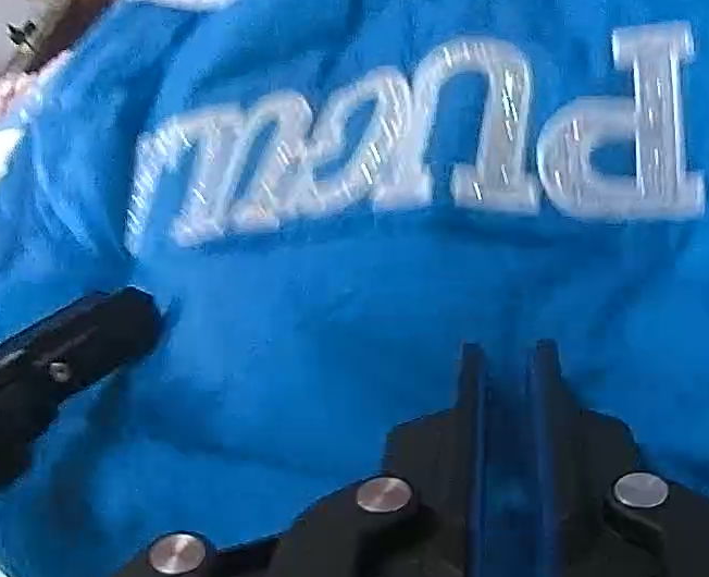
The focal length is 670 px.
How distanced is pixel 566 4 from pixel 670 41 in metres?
0.038

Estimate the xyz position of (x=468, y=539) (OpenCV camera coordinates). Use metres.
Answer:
(0.013, 0.032, 0.080)

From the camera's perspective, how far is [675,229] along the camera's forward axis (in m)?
0.140

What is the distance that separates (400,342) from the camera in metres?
0.161

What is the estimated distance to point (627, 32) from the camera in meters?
0.166

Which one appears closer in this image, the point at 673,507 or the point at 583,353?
the point at 673,507

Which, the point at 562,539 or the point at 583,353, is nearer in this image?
the point at 562,539

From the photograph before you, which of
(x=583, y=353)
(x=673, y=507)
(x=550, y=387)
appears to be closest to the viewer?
(x=673, y=507)

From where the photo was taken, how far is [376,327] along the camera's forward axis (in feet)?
0.543

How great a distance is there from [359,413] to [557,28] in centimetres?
12.3

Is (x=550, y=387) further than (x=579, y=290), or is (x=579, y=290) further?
(x=579, y=290)

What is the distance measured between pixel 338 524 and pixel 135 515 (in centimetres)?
12.5

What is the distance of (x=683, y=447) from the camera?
117 millimetres

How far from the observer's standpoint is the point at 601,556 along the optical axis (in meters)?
0.074

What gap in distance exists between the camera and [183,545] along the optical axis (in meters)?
0.079

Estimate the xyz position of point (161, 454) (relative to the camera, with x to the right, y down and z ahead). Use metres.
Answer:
(-0.057, 0.049, 0.186)

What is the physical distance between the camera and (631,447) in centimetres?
9.0

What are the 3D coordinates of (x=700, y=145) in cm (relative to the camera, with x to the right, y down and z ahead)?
(8.3, -3.4, 14.3)

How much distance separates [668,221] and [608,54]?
5.7 centimetres

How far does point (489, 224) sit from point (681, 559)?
0.361 feet

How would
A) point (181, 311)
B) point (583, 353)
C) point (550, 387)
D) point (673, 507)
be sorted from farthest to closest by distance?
1. point (181, 311)
2. point (583, 353)
3. point (550, 387)
4. point (673, 507)

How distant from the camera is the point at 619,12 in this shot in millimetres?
170

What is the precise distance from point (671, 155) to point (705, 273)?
0.034m
